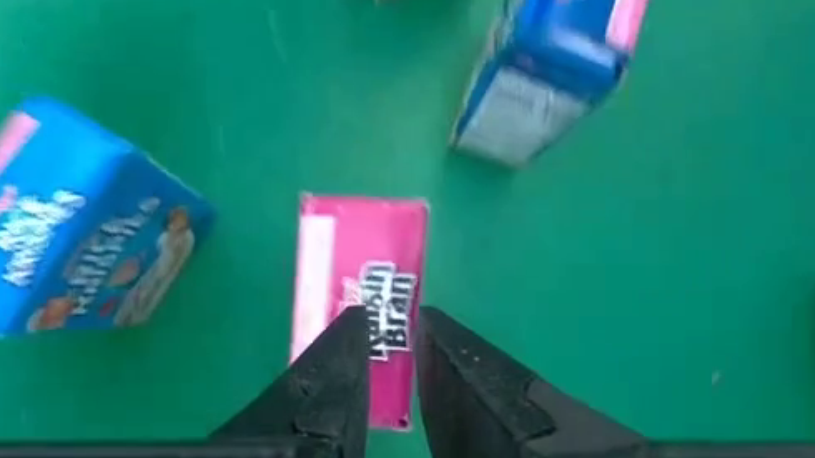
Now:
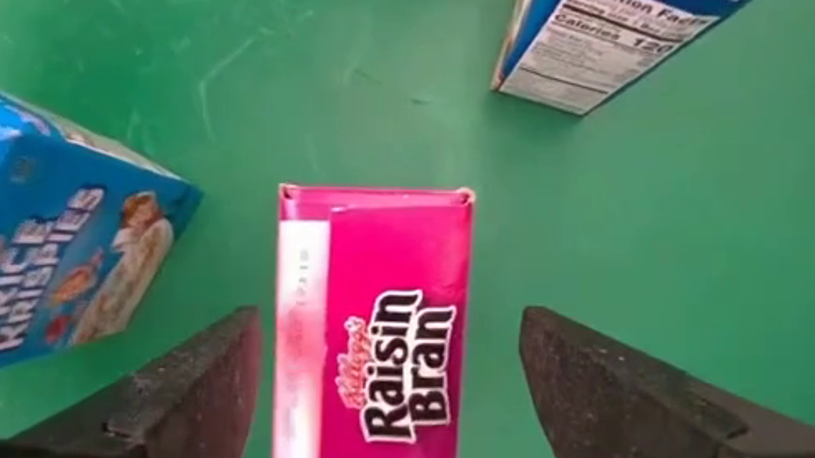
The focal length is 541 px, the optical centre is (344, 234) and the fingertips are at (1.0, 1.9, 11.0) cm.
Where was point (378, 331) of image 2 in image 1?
[363, 287]
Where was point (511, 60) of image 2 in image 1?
[463, 125]
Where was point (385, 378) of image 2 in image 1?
[368, 318]
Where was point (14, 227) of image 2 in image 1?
[105, 218]
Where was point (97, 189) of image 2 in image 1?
[157, 198]
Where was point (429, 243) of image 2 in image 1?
[400, 234]
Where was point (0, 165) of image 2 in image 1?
[116, 171]
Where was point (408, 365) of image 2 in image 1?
[383, 310]
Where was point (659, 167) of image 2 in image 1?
[575, 211]
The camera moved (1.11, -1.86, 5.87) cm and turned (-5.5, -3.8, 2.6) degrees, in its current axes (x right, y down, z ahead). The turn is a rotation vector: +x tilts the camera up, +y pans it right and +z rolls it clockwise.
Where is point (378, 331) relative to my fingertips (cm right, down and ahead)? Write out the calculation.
Same point in image 1: (363, 287)
Lens distortion: small
Corrected for the turn = (363, 287) rotated by (5.5, 3.8, -2.6) degrees = (400, 233)
Shift in y = 233 - 331 = -98 px
Pixels from centre = 233 - 234 = -1 px
Depth = (focal length · move down - pixels from centre · move ahead) / shift = (541 · (-1.86) - (-1) · 5.87) / (-98) = (-1006.26 - (-5.87)) / (-98) = -1000.39 / (-98) = 10.2 cm
Right of the camera = (x - centre x) · depth / focal length = (378 - 344) · 10.2 / 541 = 0.6 cm
Down from the camera = (y - centre y) · depth / focal length = (331 - 234) · 10.2 / 541 = 1.8 cm
Offset = (right, down, depth) - fingertips = (0.6, 1.8, 10.2) - (1.0, 1.9, 11.0) = (-0.4, -0.1, -0.8) cm
Between the fingers? yes
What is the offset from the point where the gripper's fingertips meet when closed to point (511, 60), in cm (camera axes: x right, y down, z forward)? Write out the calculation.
Same point in image 1: (463, 125)
Lens distortion: small, but there's too little parallax to triangulate reliably
Estimated depth ≈ 19.5 cm
Right of the camera = (x - centre x) · depth / focal length = (511 - 344) · 19.5 / 541 = 6.0 cm
Down from the camera = (y - centre y) · depth / focal length = (60 - 234) · 19.5 / 541 = -6.3 cm
Offset = (right, down, depth) - fingertips = (6.0, -6.3, 19.5) - (1.0, 1.9, 11.0) = (5.0, -8.2, 8.5) cm
Between the fingers? no
